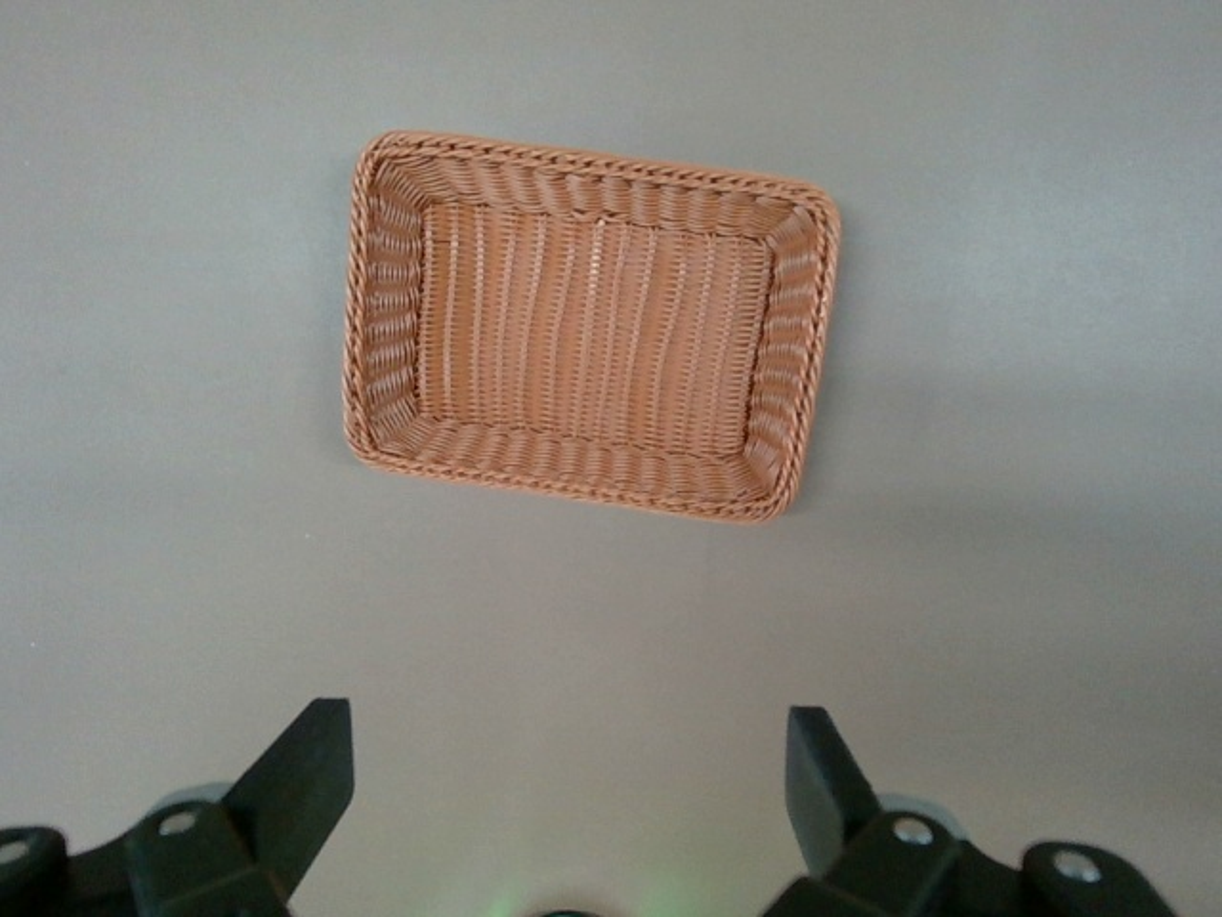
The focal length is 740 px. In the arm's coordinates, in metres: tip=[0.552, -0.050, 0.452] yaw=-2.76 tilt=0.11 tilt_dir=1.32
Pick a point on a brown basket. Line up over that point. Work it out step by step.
Brown basket: at (587, 325)
Going straight down, the gripper lands at: (638, 451)
Error right in the picture: about -0.039 m
Error up in the picture: about 0.099 m
Picture right, in the arm's axes = (cos(yaw), sin(yaw)) = (cos(-2.76), sin(-2.76)) = (-0.928, -0.372)
Picture up, in the arm's axes = (-sin(yaw), cos(yaw)) = (0.372, -0.928)
Move = error right * picture right + error up * picture up = -0.039 * (-0.928, -0.372) + 0.099 * (0.372, -0.928) = (0.073, -0.077) m
Target = tip + move = (0.552, -0.050) + (0.073, -0.077) = (0.625, -0.127) m
Length of the move = sqrt(0.073^2 + (-0.077)^2) = 0.106 m
Lined up to begin with (within 0.02 m)? 0.106 >= 0.02, so no
